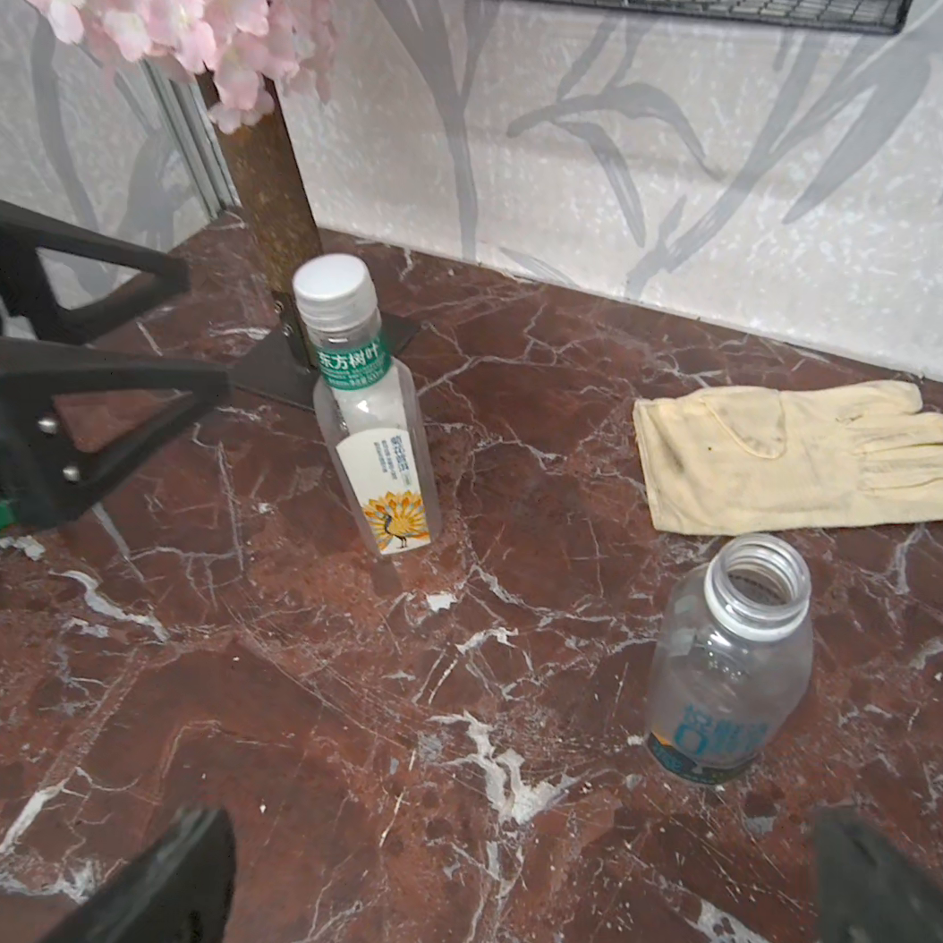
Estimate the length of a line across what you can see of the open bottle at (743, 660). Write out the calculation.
Real size ≈ 7.0 cm
Endpoints: (655, 645), (812, 672)
Size in pixels = √((812 - 655)² + (672 - 645)²) = 159 px
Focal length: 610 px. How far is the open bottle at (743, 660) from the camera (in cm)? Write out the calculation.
Depth = focal length × real size / size in pixels = 610 × 7.0 / 159 = 26.9 cm
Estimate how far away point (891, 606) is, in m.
0.41
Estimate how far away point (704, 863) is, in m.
0.33
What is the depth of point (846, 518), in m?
0.45
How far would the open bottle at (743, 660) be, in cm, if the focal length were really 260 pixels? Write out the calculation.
Depth = focal length × real size / size in pixels = 260 × 7.0 / 159 = 11.4 cm
